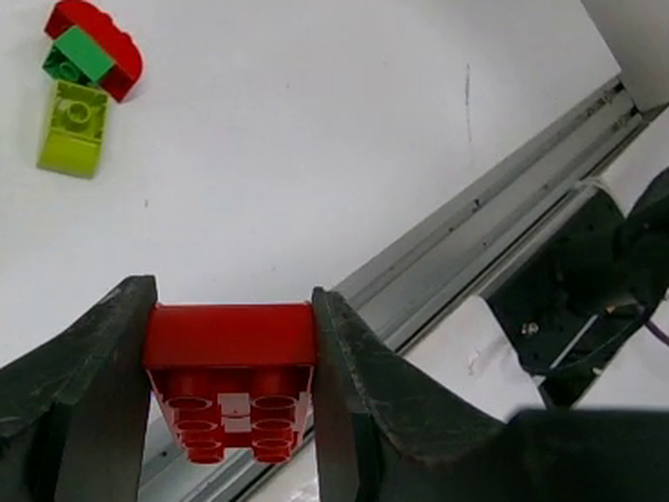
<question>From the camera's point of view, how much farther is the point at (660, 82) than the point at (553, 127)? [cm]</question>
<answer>10.9</answer>
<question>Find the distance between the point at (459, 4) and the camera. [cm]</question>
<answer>64.0</answer>
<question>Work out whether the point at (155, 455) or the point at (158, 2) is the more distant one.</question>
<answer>point at (158, 2)</answer>
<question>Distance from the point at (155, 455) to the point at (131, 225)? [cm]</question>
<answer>13.2</answer>
